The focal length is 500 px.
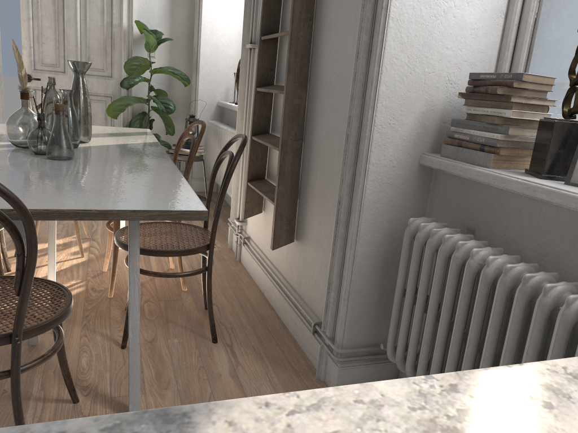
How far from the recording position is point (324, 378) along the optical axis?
6.63 feet

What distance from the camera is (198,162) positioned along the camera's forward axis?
520 cm

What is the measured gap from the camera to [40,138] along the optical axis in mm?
1977

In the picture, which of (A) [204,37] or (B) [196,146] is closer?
(B) [196,146]

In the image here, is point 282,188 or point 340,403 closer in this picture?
point 340,403

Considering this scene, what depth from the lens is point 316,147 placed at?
7.07 ft

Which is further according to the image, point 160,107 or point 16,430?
point 160,107

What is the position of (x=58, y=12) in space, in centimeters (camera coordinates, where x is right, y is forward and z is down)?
(-229, 499, -208)

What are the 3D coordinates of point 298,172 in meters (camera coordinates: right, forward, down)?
(0.04, 2.31, -0.22)

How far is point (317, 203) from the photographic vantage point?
215cm

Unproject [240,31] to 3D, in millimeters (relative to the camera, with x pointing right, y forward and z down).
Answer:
(-481, 4984, -1889)

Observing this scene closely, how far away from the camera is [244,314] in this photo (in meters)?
2.55

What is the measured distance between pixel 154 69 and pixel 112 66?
1.90 feet

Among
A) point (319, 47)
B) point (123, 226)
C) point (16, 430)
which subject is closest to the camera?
point (16, 430)

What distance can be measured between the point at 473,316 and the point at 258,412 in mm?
1199

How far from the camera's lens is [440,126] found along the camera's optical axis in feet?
5.86

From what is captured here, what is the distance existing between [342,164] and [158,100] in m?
3.44

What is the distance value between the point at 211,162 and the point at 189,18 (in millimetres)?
1584

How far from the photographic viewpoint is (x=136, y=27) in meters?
5.00

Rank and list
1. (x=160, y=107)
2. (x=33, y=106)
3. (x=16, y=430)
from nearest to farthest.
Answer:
1. (x=16, y=430)
2. (x=33, y=106)
3. (x=160, y=107)

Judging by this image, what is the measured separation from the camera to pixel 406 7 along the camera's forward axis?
162cm

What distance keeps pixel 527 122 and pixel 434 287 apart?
0.57 metres

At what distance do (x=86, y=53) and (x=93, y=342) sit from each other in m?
3.86
